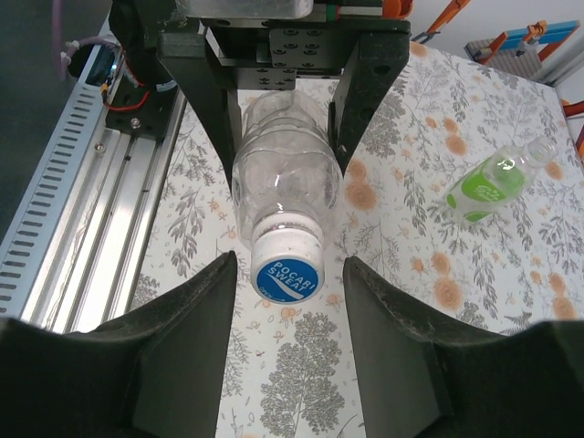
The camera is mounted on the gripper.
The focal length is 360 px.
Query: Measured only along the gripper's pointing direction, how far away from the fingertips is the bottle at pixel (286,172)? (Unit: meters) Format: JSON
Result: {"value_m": 0.042}
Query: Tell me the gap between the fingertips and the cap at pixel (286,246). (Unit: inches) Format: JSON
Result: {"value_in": 0.6}
